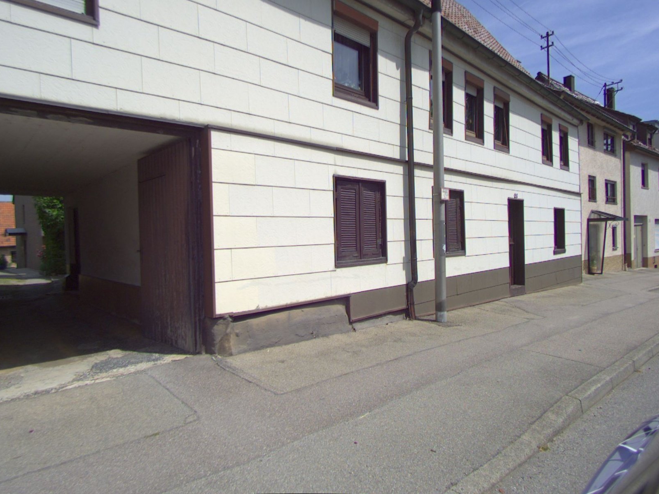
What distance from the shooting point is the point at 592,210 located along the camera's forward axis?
18.5m

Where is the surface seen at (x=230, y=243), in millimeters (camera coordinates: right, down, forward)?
(-1102, -44, 4482)

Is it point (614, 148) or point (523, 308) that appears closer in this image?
point (523, 308)

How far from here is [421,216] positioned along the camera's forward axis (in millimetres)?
7226

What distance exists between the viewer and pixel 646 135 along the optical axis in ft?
87.6

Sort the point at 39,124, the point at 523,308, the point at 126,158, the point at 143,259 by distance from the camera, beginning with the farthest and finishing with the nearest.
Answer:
the point at 523,308
the point at 126,158
the point at 143,259
the point at 39,124

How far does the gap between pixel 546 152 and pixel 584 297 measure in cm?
432

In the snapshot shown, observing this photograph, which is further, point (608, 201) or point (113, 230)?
point (608, 201)

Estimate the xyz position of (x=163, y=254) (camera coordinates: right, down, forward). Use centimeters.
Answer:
(-204, 9, 491)

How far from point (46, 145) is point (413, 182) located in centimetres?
522

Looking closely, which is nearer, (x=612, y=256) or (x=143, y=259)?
(x=143, y=259)

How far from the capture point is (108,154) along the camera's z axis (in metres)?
5.44

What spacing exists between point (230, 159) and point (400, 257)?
3.38m

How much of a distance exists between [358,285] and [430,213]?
2.22m

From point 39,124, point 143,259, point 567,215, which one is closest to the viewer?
point 39,124

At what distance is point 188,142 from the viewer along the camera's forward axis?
4.40 m

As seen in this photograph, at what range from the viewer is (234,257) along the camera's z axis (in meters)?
4.53

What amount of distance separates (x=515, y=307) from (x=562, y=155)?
666 cm

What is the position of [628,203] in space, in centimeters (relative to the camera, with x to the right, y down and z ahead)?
(1513, -212, 2178)

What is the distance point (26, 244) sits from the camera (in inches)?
995

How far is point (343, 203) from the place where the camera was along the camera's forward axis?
5861 millimetres

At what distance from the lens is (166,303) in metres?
4.90

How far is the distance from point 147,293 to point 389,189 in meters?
3.87
